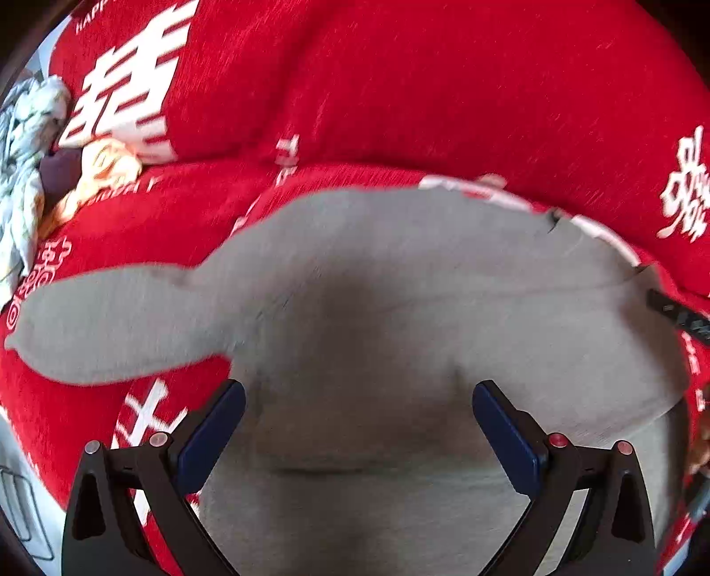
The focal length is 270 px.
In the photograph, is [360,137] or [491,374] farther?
[360,137]

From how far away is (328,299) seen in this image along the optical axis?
151 mm

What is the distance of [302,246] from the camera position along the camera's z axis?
184 millimetres

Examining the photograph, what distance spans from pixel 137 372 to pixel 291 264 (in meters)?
0.13

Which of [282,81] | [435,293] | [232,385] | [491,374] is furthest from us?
[282,81]

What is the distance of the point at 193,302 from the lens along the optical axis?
0.17 m

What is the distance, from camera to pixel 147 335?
0.463 feet

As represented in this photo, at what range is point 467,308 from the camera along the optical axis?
15.3 centimetres

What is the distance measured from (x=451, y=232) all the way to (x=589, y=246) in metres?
0.17

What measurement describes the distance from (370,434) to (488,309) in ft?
0.33

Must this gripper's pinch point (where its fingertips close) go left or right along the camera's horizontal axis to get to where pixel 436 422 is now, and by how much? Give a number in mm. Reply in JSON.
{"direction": "right", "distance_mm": 40}

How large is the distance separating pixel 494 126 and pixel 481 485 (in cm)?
29.5

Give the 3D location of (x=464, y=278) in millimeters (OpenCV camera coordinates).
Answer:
(70, -16, 169)

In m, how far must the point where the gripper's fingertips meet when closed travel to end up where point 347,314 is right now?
0.03

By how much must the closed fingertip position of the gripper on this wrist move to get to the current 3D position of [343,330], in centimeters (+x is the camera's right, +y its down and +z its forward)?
(-0.7, -2.0, 0.9)

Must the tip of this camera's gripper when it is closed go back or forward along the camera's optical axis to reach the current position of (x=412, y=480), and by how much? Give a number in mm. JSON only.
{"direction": "back", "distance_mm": 21}

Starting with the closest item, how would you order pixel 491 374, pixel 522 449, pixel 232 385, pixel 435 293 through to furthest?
pixel 522 449
pixel 232 385
pixel 491 374
pixel 435 293

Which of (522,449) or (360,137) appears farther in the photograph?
(360,137)

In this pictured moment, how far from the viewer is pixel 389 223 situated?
20.3 cm

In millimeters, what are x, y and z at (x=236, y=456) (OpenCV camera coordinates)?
(-61, 78, 114)

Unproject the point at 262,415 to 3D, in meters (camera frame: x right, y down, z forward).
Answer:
(-0.047, 0.056, 0.122)

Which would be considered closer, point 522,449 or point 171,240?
point 522,449

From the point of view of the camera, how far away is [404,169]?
0.28 meters

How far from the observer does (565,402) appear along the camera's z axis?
120mm

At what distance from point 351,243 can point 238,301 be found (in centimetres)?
8.1

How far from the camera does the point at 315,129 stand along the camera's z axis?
0.860ft

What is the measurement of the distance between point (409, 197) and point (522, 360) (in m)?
0.17
